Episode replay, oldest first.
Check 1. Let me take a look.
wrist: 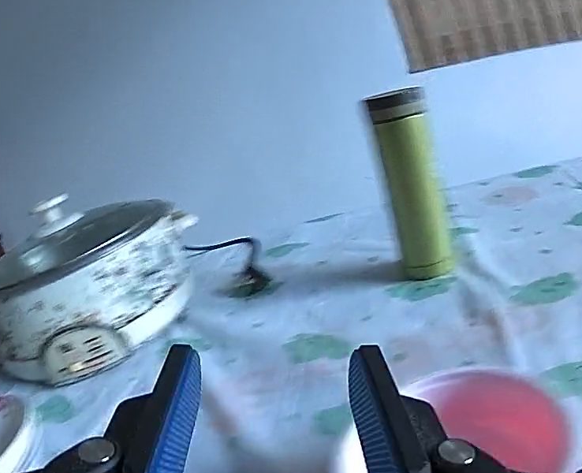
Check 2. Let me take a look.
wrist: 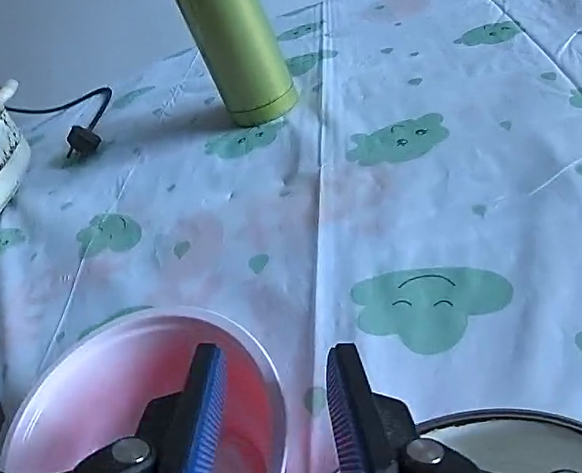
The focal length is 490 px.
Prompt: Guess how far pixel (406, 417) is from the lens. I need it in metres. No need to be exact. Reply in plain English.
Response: The range from the camera to pixel (406, 417) is 0.1 m.

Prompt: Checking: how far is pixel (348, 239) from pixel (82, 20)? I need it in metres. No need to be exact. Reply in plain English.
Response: Pixel (348, 239) and pixel (82, 20) are 1.8 m apart.

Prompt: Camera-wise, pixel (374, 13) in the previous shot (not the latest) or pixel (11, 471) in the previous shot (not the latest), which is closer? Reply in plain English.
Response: Depth-wise, of pixel (374, 13) in the previous shot (not the latest) and pixel (11, 471) in the previous shot (not the latest), the nearer is pixel (11, 471) in the previous shot (not the latest).

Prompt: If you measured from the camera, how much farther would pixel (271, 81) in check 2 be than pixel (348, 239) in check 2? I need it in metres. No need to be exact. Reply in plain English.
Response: Pixel (271, 81) in check 2 sits deeper in the scene than pixel (348, 239) in check 2, by 0.1 m.

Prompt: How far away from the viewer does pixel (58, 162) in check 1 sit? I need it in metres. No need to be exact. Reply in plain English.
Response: In camera coordinates, pixel (58, 162) in check 1 has a depth of 2.1 m.

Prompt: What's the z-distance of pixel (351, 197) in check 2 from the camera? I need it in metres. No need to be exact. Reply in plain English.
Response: The photo places pixel (351, 197) in check 2 at a depth of 0.3 m.

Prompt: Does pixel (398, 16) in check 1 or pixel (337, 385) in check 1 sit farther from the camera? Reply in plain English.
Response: From the camera's viewpoint, the farther of pixel (398, 16) in check 1 and pixel (337, 385) in check 1 is pixel (398, 16) in check 1.

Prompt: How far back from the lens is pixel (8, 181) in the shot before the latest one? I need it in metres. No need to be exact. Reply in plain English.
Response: Along the camera's viewing axis, pixel (8, 181) in the shot before the latest one is 2.1 m out.

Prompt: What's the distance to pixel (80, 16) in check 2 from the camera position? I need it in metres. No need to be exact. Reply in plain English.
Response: In camera coordinates, pixel (80, 16) in check 2 has a depth of 1.6 m.

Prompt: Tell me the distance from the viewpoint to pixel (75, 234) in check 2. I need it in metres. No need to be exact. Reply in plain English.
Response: The depth of pixel (75, 234) in check 2 is 0.4 m.

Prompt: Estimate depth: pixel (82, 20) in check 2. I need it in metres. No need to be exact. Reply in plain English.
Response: The camera sees pixel (82, 20) in check 2 at a depth of 1.6 m.

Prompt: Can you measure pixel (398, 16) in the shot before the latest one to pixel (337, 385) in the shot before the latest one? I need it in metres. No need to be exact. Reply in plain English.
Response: The straight-line distance between pixel (398, 16) in the shot before the latest one and pixel (337, 385) in the shot before the latest one is 1.6 m.

